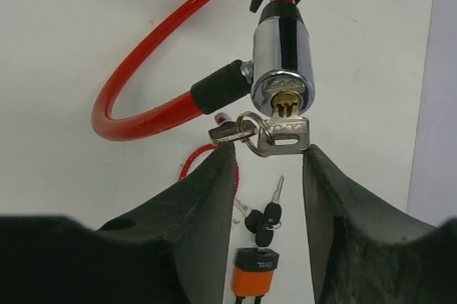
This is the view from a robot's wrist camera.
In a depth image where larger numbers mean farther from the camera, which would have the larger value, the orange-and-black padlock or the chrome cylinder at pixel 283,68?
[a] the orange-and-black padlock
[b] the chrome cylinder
[a] the orange-and-black padlock
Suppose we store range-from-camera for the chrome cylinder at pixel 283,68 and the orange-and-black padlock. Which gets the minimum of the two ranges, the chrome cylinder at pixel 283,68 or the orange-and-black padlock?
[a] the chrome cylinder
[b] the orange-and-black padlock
[a] the chrome cylinder
